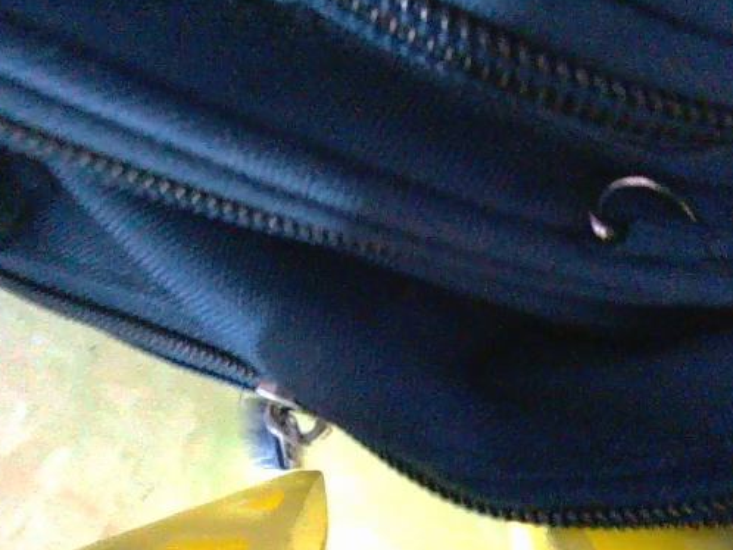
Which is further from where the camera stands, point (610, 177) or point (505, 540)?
point (505, 540)

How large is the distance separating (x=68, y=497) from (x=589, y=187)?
0.156m

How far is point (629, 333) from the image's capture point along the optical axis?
0.245 ft

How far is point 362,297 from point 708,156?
0.048 m

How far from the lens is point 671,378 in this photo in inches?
2.72

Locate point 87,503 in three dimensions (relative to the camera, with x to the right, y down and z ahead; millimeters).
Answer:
(-74, 61, 156)

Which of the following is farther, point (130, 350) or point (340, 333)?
point (130, 350)

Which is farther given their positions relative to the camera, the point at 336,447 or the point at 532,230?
the point at 336,447

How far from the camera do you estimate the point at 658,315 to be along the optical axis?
0.074 metres

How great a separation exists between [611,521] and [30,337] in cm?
16.6

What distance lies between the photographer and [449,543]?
0.128m

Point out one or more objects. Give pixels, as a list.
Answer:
- zip [136,325]

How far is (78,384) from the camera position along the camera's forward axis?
0.165 m

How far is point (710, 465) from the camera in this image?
6.3 centimetres

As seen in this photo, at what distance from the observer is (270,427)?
0.475 feet

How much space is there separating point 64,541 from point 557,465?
0.144 m

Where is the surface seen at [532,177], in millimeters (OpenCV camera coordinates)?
(21, -12, 70)

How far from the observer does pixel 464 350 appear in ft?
0.263
